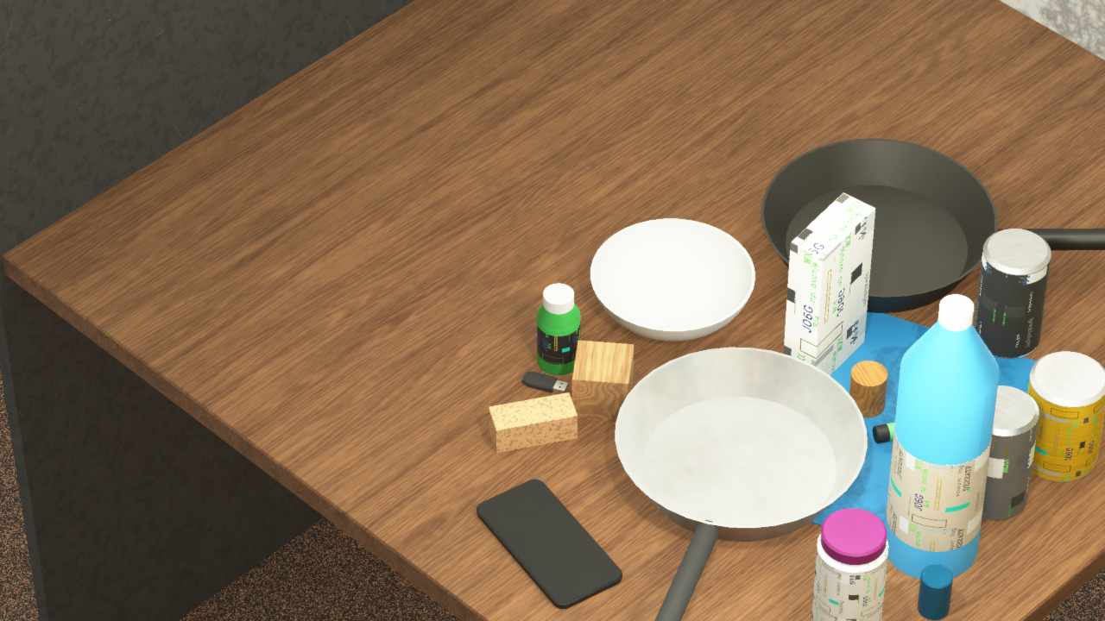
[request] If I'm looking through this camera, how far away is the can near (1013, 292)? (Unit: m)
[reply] Around 3.40 m.
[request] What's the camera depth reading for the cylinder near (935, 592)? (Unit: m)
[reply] Around 3.20 m.
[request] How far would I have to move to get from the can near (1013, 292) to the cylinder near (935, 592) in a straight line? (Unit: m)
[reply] Around 0.36 m.
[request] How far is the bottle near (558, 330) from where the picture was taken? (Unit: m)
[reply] Around 3.41 m.
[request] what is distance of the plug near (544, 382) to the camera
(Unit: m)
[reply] Around 3.44 m.
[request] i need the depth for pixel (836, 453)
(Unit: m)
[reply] Around 3.37 m.
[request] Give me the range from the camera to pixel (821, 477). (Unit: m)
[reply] Around 3.35 m.
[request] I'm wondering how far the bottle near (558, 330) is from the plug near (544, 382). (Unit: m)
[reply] Around 0.06 m.
